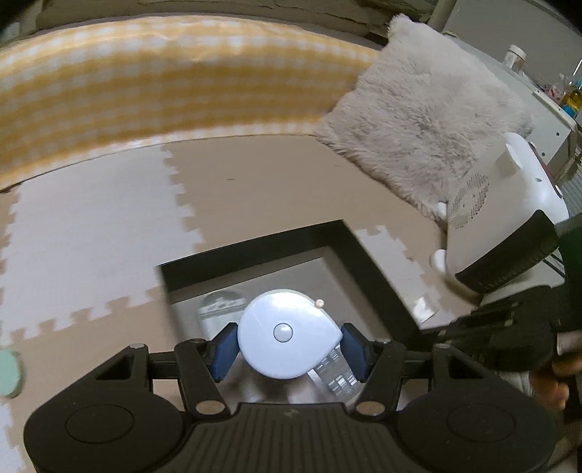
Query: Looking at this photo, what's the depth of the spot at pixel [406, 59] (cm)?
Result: 37.1 cm
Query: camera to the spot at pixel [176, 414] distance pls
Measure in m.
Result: 0.055 m
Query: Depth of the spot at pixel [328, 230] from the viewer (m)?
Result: 0.300 m
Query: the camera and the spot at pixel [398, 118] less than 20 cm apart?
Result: No
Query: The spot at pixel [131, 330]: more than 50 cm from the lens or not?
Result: No
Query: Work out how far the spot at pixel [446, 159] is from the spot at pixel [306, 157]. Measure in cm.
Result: 26.9 cm
